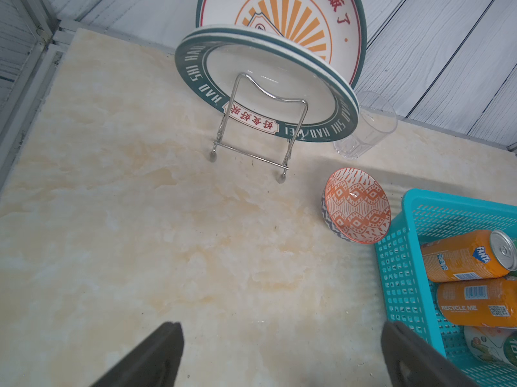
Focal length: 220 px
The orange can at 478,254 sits 30 cm from the camera.
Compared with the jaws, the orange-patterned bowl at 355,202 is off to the right.
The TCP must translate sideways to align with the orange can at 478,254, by 28 cm to the right.
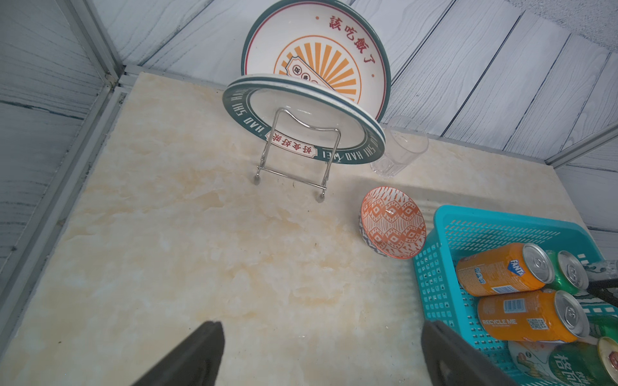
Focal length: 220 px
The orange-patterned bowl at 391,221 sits 39 cm from the camera.
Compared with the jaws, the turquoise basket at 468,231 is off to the right.
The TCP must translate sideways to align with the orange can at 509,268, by 28 cm to the right.
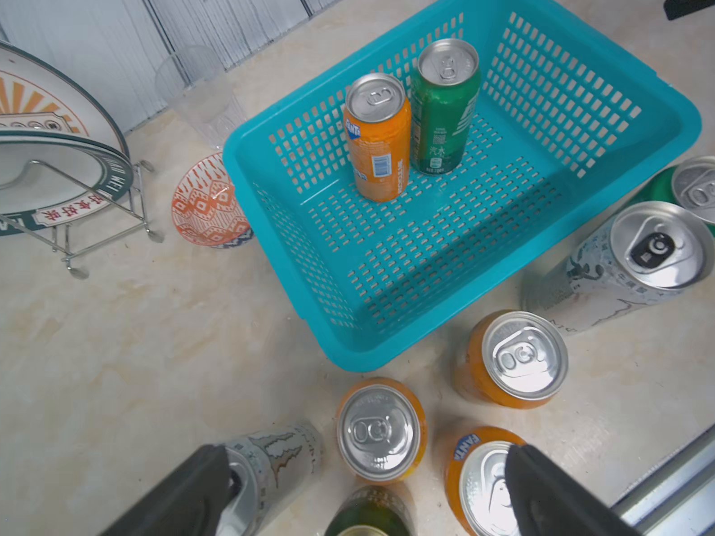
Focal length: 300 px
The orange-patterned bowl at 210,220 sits 38 cm from the camera.
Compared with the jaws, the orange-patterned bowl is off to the left.
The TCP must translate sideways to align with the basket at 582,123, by 23 cm to the right.
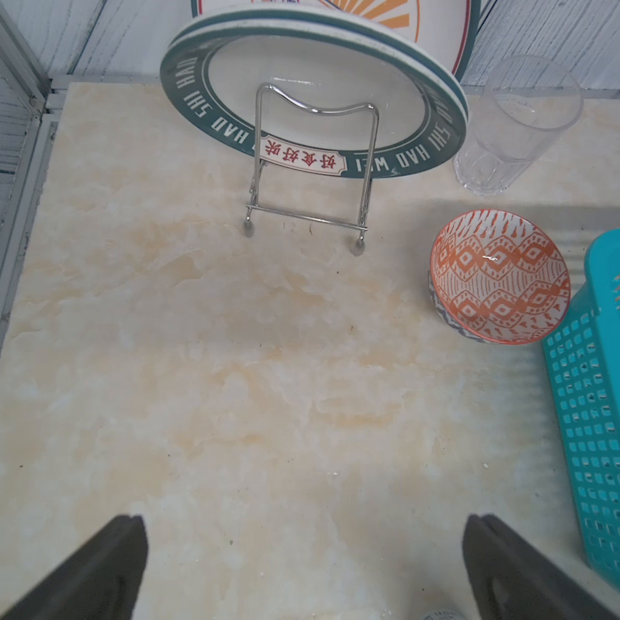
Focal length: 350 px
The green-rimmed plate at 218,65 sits 21 cm from the camera.
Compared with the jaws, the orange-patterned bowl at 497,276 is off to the right.
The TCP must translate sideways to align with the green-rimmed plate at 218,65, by 5 cm to the left.
